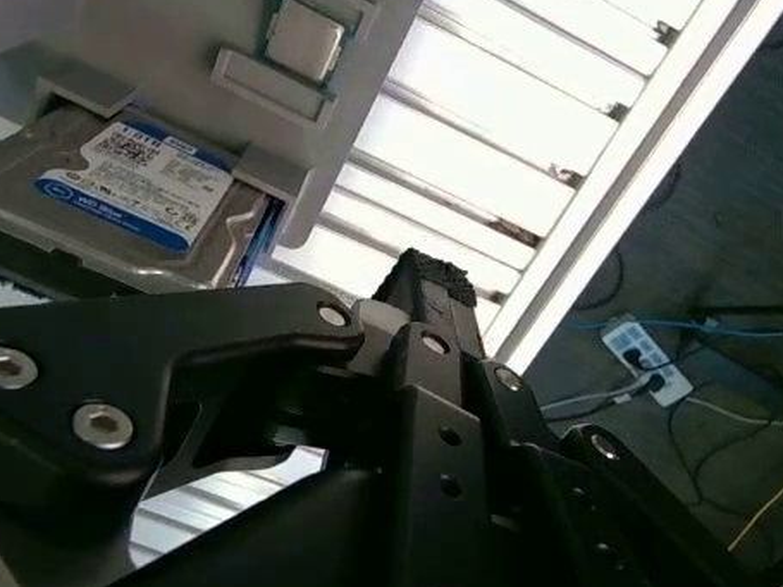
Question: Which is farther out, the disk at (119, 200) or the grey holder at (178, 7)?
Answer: That would be the grey holder.

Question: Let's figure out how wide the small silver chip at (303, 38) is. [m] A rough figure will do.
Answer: Maybe 0.03 meters.

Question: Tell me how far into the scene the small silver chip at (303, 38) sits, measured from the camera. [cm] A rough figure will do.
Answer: 31 centimeters.

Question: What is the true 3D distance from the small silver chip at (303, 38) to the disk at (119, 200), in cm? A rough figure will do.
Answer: The distance is about 12 centimeters.

